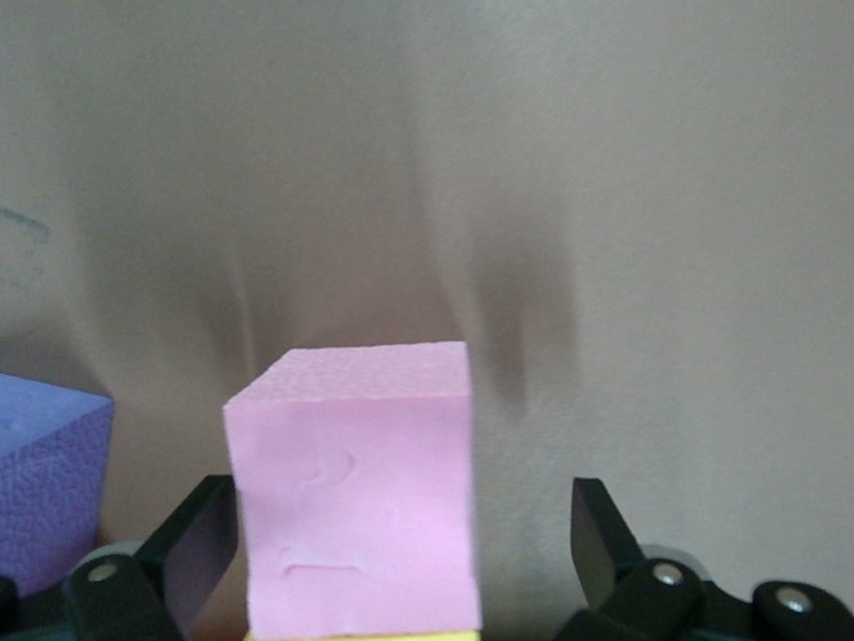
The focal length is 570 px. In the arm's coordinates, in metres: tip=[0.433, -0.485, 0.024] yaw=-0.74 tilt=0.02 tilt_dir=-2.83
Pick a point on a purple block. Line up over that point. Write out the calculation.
Purple block: pixel (31, 457)
Where the gripper would land: (403, 509)
Offset right in the image ≈ -0.105 m
Offset up in the image ≈ 0.018 m
Image right, in the arm's axes = (cos(yaw), sin(yaw)) = (cos(-0.74), sin(-0.74)) = (0.738, -0.674)
Image up, in the arm's axes = (-sin(yaw), cos(yaw)) = (0.674, 0.738)
Move = offset right × image right + offset up × image up = -0.105 × (0.738, -0.674) + 0.018 × (0.674, 0.738) = (-0.065, 0.084) m
Goal = tip + move = (0.433, -0.485) + (-0.065, 0.084) = (0.368, -0.401) m
Distance to move = √((-0.065)² + 0.084²) = 0.106 m
Lined up to begin with (within 0.02 m)? 0.106 ≥ 0.02, so no
